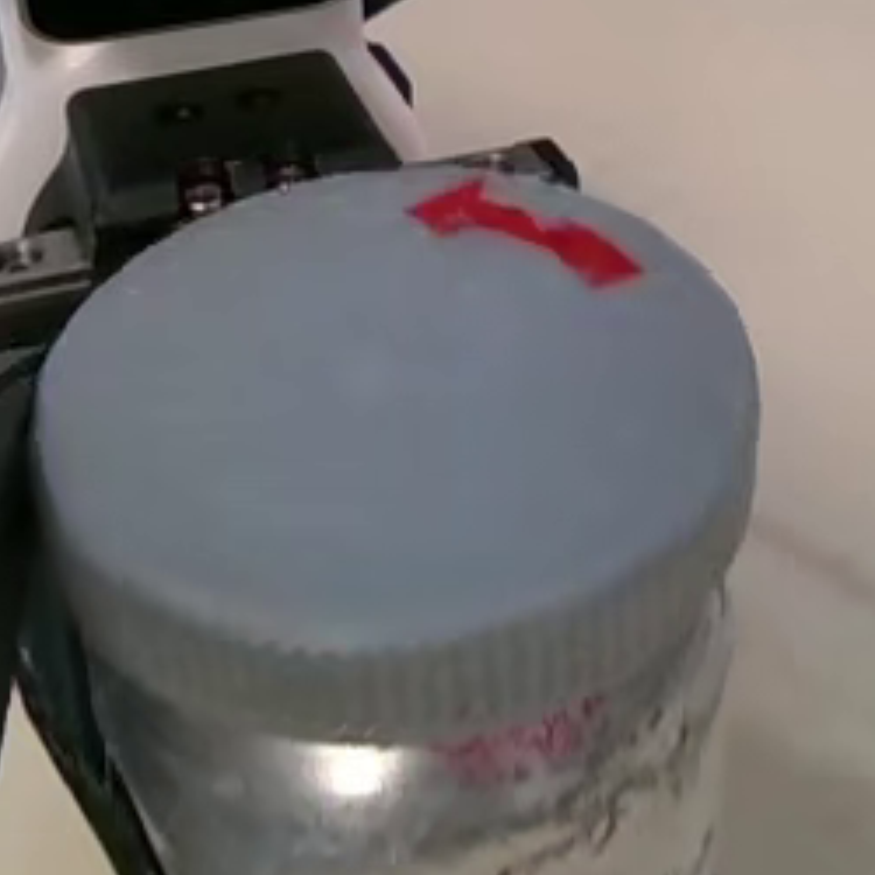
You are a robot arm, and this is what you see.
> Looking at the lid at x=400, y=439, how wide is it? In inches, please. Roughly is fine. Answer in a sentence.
Edge to edge, the lid at x=400, y=439 spans 2 inches.
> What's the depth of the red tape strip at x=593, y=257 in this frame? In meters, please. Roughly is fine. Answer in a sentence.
The camera sees the red tape strip at x=593, y=257 at a depth of 0.10 meters.
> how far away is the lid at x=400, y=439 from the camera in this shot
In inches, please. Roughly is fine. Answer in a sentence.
The distance from the camera to the lid at x=400, y=439 is 3 inches.
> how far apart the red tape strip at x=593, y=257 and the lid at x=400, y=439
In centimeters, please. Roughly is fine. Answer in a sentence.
The red tape strip at x=593, y=257 and the lid at x=400, y=439 sit about 2 centimeters from each other.
